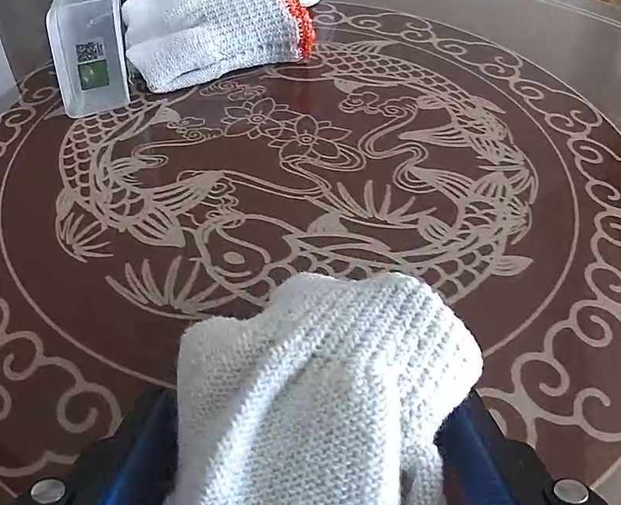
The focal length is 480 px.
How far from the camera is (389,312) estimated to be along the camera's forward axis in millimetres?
100

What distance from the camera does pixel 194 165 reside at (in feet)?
0.616

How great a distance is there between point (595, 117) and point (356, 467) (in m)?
0.236

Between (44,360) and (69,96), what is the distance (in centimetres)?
13.1

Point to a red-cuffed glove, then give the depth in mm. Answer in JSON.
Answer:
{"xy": [219, 37], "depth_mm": 212}

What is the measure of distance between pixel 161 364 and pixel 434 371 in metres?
0.078

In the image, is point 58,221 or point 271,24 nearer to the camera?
point 58,221

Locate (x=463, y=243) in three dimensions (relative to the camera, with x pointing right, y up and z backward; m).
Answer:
(0.053, 0.003, -0.162)

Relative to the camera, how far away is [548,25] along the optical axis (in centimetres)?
30.7

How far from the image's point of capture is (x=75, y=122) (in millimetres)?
213

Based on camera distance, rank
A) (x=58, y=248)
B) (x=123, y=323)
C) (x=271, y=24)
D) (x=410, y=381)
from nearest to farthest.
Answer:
(x=410, y=381) → (x=123, y=323) → (x=58, y=248) → (x=271, y=24)

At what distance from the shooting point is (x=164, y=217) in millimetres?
169

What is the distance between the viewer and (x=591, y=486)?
0.344 ft

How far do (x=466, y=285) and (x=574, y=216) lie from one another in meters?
0.065

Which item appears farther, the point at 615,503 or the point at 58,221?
the point at 58,221

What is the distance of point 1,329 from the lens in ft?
0.448

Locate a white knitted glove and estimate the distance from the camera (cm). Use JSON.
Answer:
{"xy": [313, 454], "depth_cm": 8.0}

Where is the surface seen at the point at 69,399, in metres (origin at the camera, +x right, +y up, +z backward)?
(-0.070, -0.042, -0.122)

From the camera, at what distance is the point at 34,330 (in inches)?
5.39
